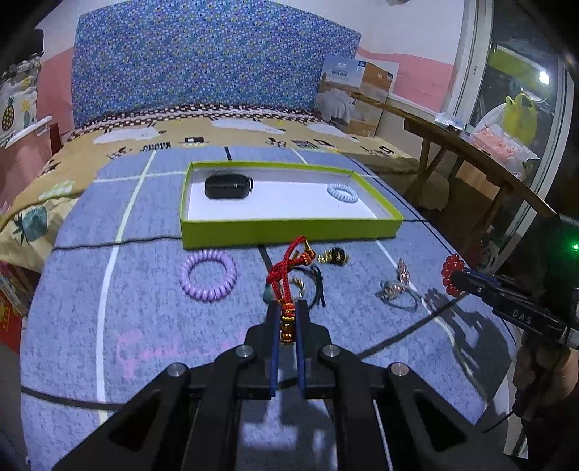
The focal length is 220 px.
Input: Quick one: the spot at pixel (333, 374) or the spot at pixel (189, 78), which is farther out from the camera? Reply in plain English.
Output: The spot at pixel (189, 78) is farther.
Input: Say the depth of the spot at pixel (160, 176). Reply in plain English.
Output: Somewhere near 30.5 cm.
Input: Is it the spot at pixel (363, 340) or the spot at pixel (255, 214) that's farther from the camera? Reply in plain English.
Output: The spot at pixel (255, 214) is further away.
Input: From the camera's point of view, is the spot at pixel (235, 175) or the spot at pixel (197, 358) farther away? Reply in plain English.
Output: The spot at pixel (235, 175) lies farther out.
